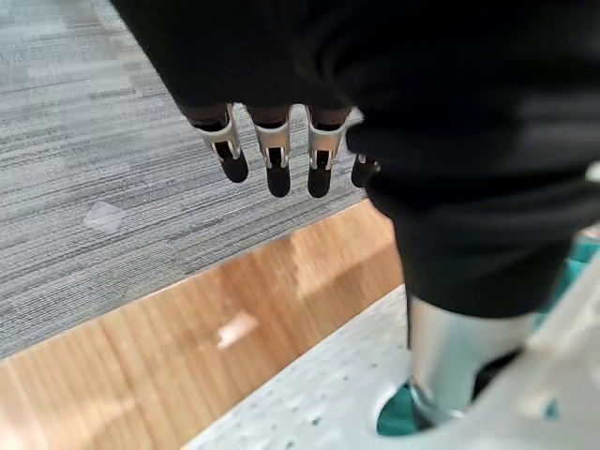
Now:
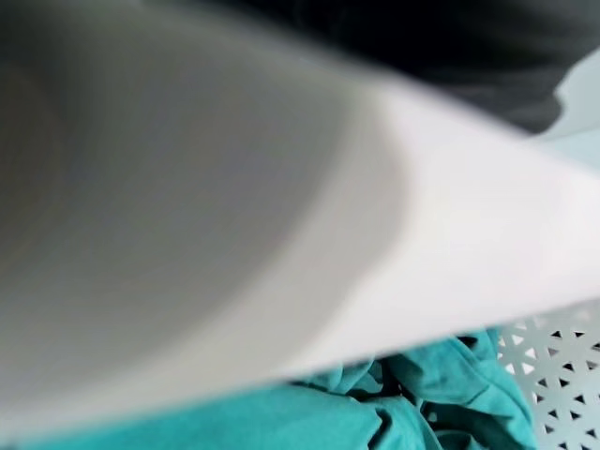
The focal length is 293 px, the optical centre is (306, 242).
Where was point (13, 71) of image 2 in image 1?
out of view
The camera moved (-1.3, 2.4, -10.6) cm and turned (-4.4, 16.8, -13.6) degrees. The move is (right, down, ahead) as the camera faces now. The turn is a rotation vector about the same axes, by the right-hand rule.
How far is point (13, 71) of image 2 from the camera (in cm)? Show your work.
Match in image 1: out of view, so can't triangulate
Depth by eye: about 7.1 cm
